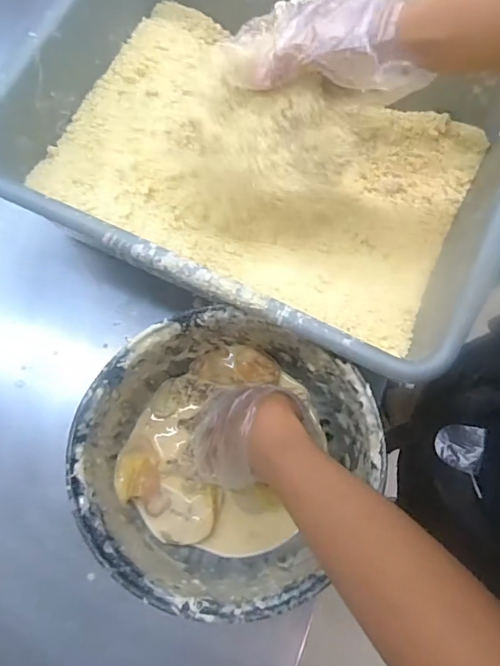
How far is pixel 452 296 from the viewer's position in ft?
1.364

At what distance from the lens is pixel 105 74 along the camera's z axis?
53.2 cm

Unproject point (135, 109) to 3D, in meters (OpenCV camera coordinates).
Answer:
(-0.122, -0.238, 0.523)

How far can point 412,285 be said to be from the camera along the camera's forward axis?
478 mm

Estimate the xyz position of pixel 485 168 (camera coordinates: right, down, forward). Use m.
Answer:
(0.241, -0.168, 0.495)

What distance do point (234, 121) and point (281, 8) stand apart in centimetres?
9.7

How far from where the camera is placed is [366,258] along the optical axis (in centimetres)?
49.9

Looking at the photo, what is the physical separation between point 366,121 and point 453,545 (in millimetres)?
445

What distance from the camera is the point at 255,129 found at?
0.416 m

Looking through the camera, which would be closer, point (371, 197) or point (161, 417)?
point (161, 417)

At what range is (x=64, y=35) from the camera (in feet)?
1.535

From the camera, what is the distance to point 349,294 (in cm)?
46.9

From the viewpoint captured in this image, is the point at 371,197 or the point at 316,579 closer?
the point at 316,579

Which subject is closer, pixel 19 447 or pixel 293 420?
pixel 293 420

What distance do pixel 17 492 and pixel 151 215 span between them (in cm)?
31.4

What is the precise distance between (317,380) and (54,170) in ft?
1.114

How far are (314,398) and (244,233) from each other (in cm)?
18.3

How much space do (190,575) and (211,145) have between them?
0.369m

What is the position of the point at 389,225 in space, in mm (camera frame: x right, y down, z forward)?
(149, -115, 517)

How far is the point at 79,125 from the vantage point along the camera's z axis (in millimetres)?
511

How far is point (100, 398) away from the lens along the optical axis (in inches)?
15.15

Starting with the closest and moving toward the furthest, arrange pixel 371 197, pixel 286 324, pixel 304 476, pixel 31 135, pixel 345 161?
pixel 304 476 → pixel 286 324 → pixel 345 161 → pixel 31 135 → pixel 371 197

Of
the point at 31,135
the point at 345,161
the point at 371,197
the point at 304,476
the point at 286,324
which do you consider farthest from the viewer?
the point at 371,197
